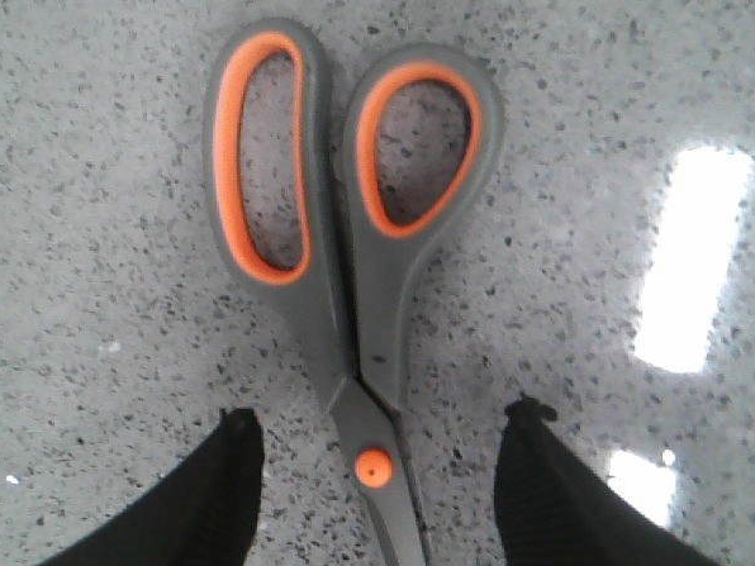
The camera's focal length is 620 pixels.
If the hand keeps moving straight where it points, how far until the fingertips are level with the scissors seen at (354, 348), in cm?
Along the tool axis, the scissors seen at (354, 348) sits beyond the tool tip by 5.4 centimeters.
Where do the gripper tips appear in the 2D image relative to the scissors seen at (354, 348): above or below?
The gripper tips appear below the scissors seen at (354, 348) in the 2D image.
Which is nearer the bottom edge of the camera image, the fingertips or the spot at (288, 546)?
The spot at (288, 546) is closer to the bottom edge than the fingertips.
